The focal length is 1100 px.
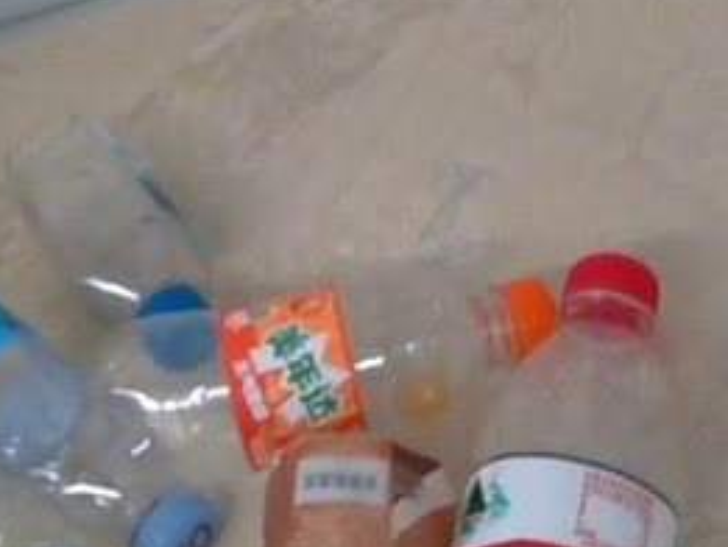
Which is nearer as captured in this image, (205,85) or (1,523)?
(1,523)

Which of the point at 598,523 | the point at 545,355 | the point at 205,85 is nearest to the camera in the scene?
the point at 598,523

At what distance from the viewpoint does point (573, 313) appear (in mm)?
361

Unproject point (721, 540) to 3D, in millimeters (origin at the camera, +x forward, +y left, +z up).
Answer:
(335, -109, -81)

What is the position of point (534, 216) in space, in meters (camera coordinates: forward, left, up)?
(0.435, -0.067, 0.023)

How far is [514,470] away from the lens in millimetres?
306

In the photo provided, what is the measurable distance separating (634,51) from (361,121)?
0.418 feet

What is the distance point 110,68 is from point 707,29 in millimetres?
335

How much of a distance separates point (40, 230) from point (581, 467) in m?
0.281

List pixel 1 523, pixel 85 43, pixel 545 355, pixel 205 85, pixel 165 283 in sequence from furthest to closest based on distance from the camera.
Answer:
pixel 85 43, pixel 205 85, pixel 165 283, pixel 1 523, pixel 545 355

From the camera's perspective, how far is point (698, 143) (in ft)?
1.385

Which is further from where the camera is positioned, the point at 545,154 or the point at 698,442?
the point at 545,154

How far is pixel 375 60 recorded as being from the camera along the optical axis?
0.531 metres

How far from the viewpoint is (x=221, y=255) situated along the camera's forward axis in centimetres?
49.7

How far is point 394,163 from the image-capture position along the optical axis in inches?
19.11

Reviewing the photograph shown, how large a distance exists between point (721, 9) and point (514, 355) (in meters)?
0.188

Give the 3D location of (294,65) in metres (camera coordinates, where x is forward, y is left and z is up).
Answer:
(0.555, 0.035, 0.106)

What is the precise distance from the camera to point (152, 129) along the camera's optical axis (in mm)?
574

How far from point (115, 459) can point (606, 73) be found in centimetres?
25.3

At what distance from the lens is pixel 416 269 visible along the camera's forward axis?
1.451 ft

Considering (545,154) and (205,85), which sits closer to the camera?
(545,154)

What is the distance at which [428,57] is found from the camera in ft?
1.692

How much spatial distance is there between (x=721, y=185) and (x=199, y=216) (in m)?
0.238
